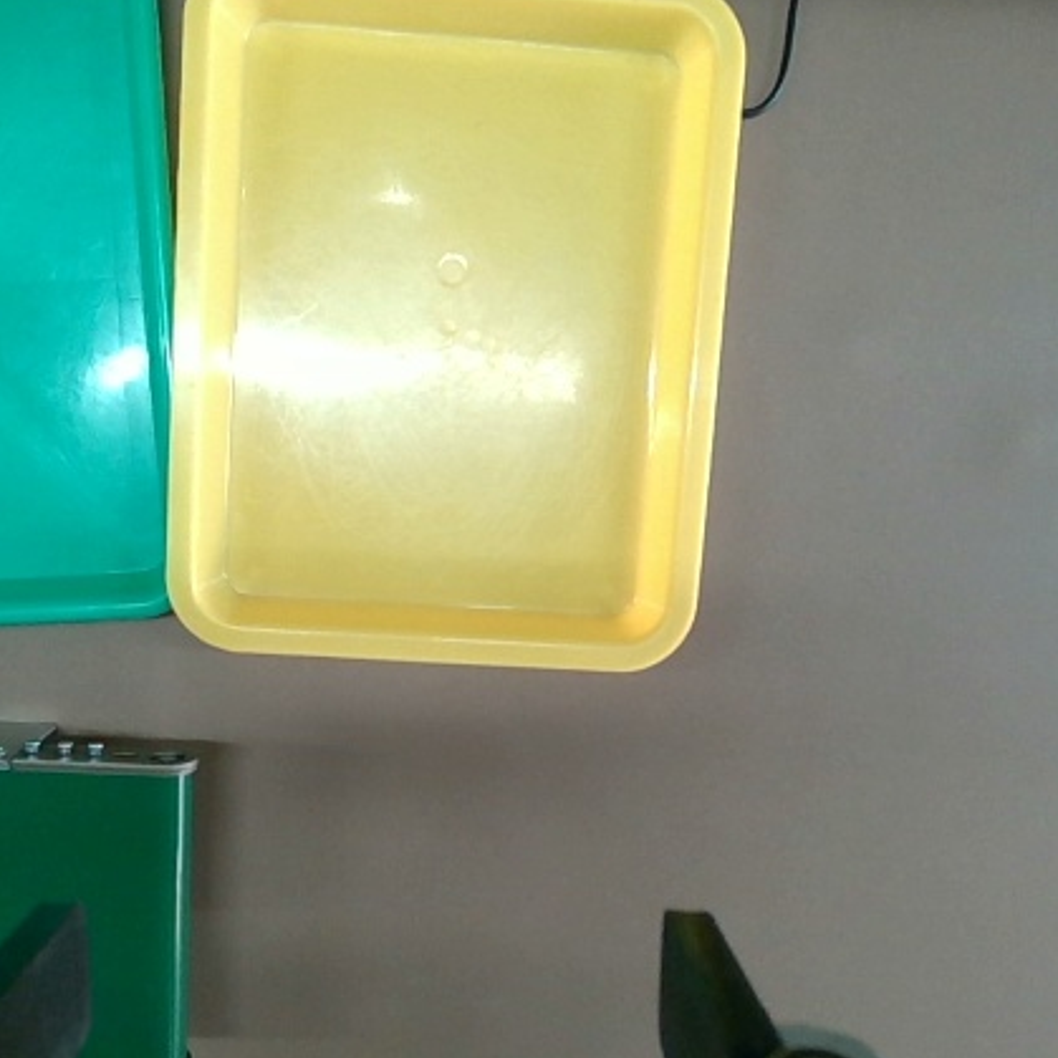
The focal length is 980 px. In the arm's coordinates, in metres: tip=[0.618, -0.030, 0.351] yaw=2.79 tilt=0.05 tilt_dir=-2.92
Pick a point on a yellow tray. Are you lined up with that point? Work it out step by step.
Yellow tray: pixel (455, 175)
Spot straight below the gripper: (393, 639)
Offset right in the picture ≈ 0.035 m
Offset up in the picture ≈ 0.231 m
Picture right, in the arm's axes = (cos(yaw), sin(yaw)) = (cos(2.79), sin(2.79)) = (-0.939, 0.344)
Picture up, in the arm's axes = (-sin(yaw), cos(yaw)) = (-0.344, -0.939)
Move = offset right × picture right + offset up × picture up = 0.035 × (-0.939, 0.344) + 0.231 × (-0.344, -0.939) = (-0.112, -0.205) m
Target = tip + move = (0.618, -0.030) + (-0.112, -0.205) = (0.506, -0.235) m
Length of the move = √((-0.112)² + (-0.205)²) = 0.234 m
Lined up (within 0.02 m)? 0.234 ≥ 0.02, so no
